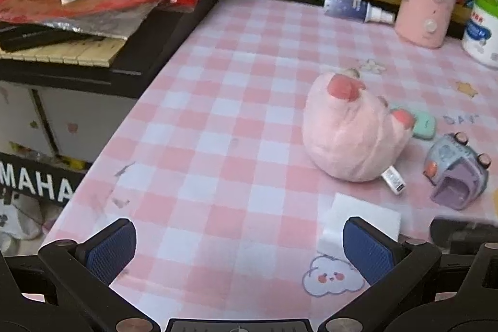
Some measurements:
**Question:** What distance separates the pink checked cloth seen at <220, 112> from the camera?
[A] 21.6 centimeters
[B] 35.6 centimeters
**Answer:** B

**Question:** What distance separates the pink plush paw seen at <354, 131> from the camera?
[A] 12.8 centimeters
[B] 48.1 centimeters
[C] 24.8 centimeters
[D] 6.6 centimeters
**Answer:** C

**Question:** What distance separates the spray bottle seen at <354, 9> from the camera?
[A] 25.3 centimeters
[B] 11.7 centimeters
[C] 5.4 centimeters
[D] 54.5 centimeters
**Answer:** D

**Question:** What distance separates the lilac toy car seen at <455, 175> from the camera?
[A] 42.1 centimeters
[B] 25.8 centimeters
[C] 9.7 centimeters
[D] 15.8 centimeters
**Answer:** B

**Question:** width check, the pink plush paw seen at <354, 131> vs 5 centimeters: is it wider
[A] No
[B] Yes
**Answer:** B

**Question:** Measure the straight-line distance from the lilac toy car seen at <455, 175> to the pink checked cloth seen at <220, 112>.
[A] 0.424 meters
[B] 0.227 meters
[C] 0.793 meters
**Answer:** B

